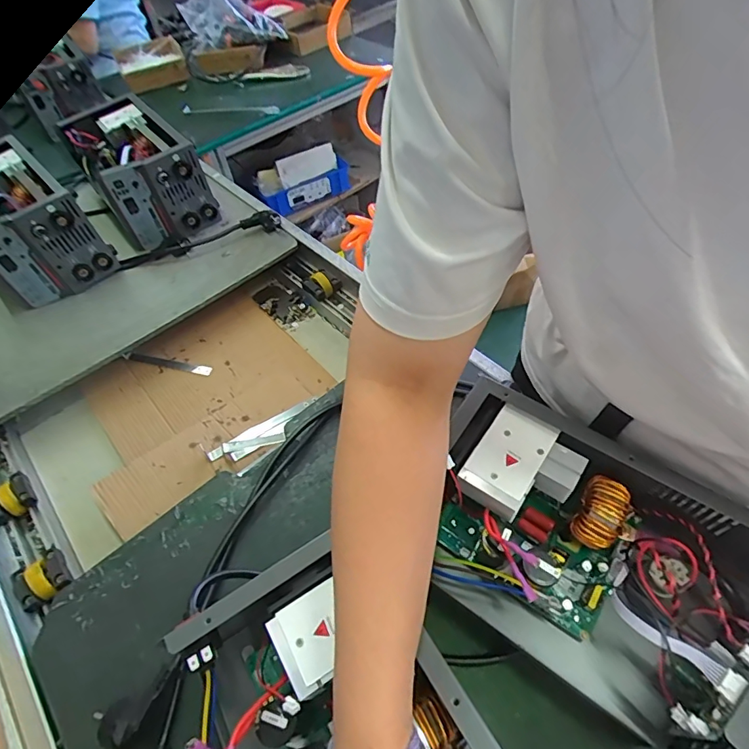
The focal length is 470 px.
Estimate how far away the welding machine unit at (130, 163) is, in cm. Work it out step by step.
Edge pixels: (106, 103), (186, 239)
Real size ≈ 30.9 cm
Size in pixels = √((186 − 106)² + (239 − 103)²) = 158 px
Depth = focal length × real size ÷ size in pixels = 470 × 30.9 ÷ 158 = 91.9 cm
